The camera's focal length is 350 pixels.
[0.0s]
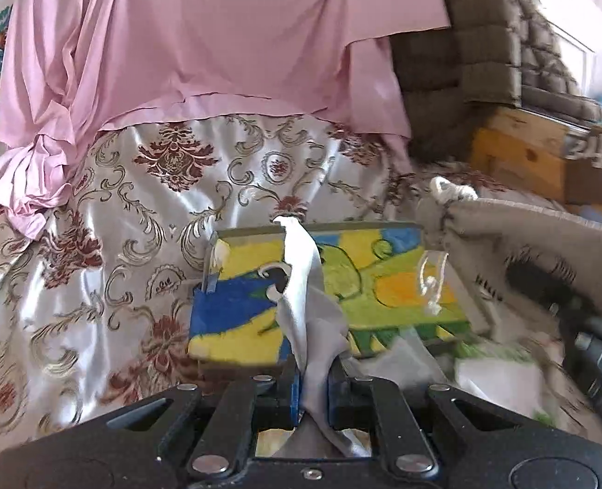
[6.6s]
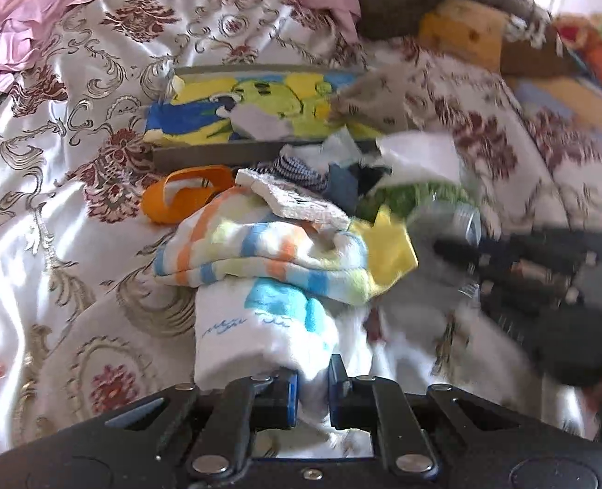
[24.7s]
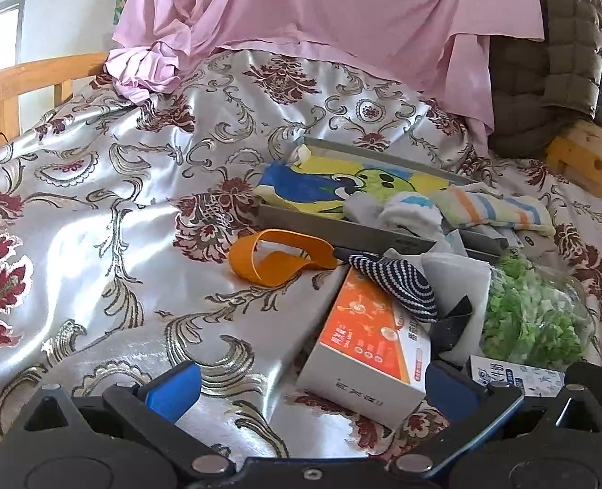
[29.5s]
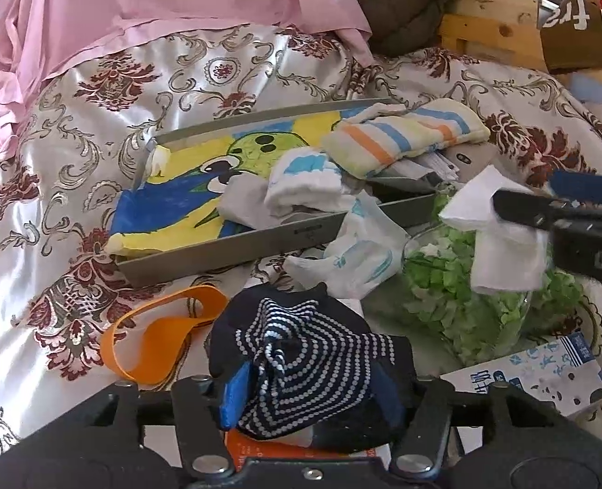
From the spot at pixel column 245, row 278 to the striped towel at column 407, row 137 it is 17.9 cm.
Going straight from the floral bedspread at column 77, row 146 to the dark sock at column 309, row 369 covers 46.5 cm.
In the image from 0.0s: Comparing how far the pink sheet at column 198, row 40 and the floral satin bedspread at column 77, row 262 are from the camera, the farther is the pink sheet.
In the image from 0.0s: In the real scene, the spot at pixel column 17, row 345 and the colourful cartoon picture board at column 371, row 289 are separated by 43.7 cm, point to point.
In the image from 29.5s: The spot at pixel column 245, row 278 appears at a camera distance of 27.6 cm.
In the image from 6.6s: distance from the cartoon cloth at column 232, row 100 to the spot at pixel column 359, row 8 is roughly 48.2 cm
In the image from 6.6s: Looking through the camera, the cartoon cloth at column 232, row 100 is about 49.2 cm away.
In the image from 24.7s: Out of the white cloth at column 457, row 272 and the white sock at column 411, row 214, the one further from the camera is the white sock.
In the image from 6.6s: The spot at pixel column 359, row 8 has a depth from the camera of 69.9 cm.
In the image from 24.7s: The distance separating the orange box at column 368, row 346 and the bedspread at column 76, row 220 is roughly 22.0 cm.
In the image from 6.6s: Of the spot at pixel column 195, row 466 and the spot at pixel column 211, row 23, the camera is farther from the spot at pixel column 211, row 23.
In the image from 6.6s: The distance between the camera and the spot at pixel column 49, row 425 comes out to 14.1 cm.
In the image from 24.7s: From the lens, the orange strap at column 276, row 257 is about 31.7 cm away.
